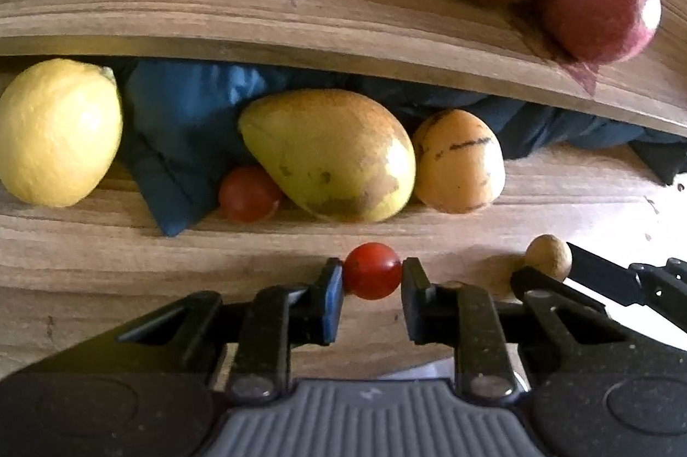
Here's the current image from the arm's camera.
Question: In a re-render with exponential distance fog, which would show stronger contrast, the lemon or the striped yellow melon-like fruit seen at x=460, y=161?
Answer: The lemon.

Question: After flipping this image so left swaps with right, is the dark blue cloth seen at x=187, y=114 on the right or left?
Answer: Right.

Question: In standard pixel coordinates, does the striped yellow melon-like fruit seen at x=460, y=161 have a larger x-coordinate than the mango?
Answer: Yes.

Question: Loading items starting from the right side of the image, is the mango loaded before or after the striped yellow melon-like fruit seen at x=460, y=161?
Answer: After.

Question: If a tape measure were stretched from the small red cherry tomato seen at x=372, y=276 to the lemon, which way would it unroll in the image, left or right?
Answer: Left.

Question: Should a centred tool travel towards or away from the right side of the frame to grab the lemon?
Answer: Away from.

